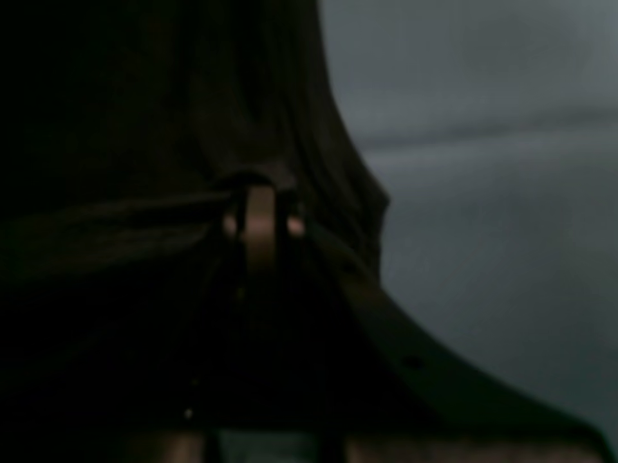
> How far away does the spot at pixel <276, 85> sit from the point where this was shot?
approximately 7.4 inches
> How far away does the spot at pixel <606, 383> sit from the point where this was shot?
approximately 6.9 inches
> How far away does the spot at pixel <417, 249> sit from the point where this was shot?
approximately 7.1 inches
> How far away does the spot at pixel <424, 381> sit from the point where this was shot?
approximately 2.1 inches
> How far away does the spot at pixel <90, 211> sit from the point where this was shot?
approximately 6.4 inches
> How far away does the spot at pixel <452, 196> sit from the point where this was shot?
approximately 7.4 inches
